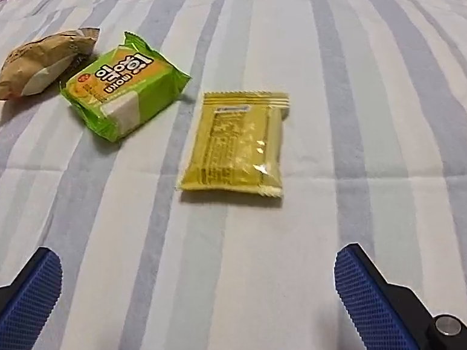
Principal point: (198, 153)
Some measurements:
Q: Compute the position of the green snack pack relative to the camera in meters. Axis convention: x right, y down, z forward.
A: (-0.043, -0.041, 0.234)
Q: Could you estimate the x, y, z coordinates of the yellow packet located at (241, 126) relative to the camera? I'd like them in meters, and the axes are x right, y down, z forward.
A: (0.024, -0.012, 0.207)
